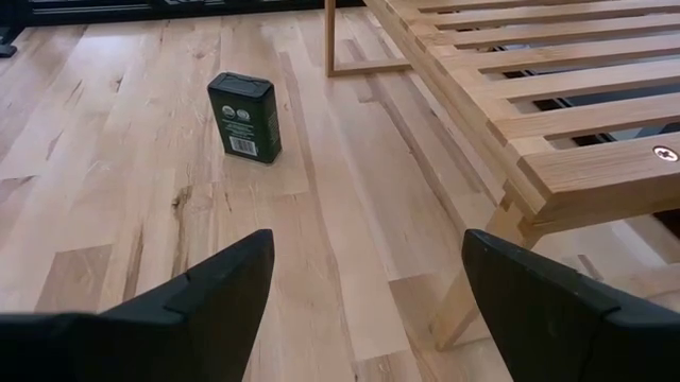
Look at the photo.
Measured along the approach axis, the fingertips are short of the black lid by 24.6 cm.
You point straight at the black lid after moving 10.7 cm to the left and 3.5 cm up.
